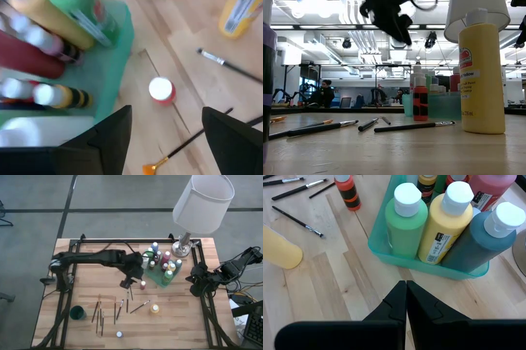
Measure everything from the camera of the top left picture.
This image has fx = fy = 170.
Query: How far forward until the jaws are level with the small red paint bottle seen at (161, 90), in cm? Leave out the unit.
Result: 8.2
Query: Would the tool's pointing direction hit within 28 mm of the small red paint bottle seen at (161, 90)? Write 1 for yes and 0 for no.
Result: 1
